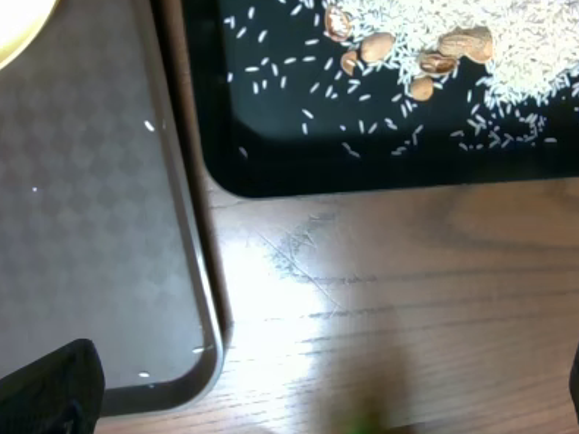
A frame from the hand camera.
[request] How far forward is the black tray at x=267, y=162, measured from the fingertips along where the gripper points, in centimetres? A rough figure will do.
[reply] Approx. 19 cm.
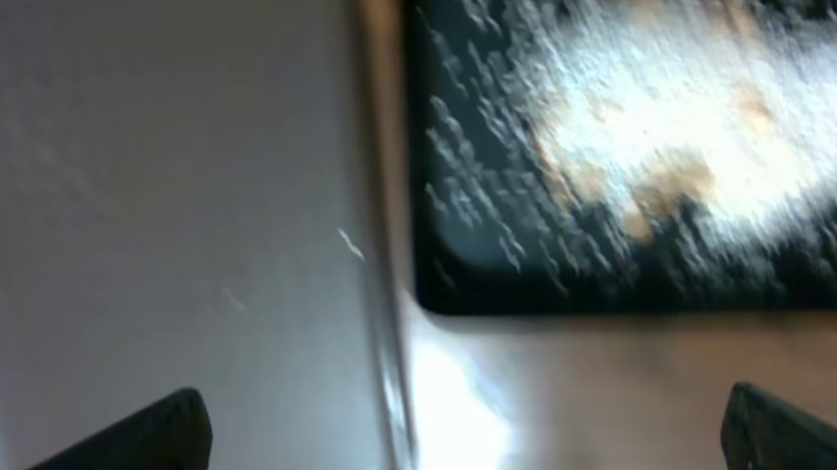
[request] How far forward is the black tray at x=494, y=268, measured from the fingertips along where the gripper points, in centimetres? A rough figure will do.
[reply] Approx. 19 cm.
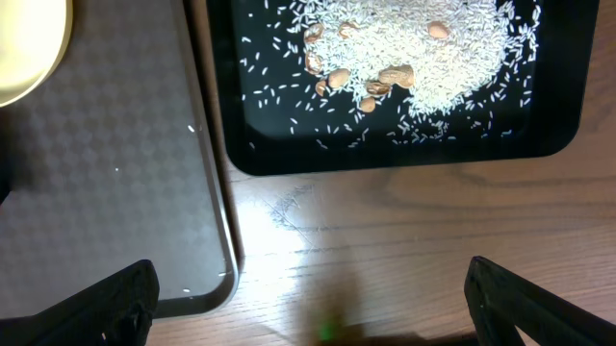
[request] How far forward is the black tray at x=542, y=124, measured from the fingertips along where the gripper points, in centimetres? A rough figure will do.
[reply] Approx. 19 cm.
